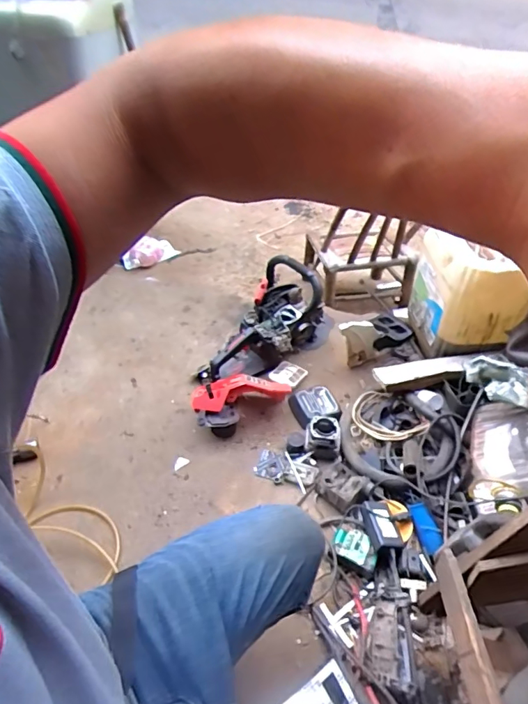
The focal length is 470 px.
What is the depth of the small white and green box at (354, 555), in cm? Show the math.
Edges: (344, 525), (367, 578)
Actual size ≈ 12.1 cm
Size in the image = √((367 - 344)² + (578 - 525)²) = 58 px
Distance from the camera = focal length · actual size / size in the image = 470 · 12.1 / 58 = 98.1 cm
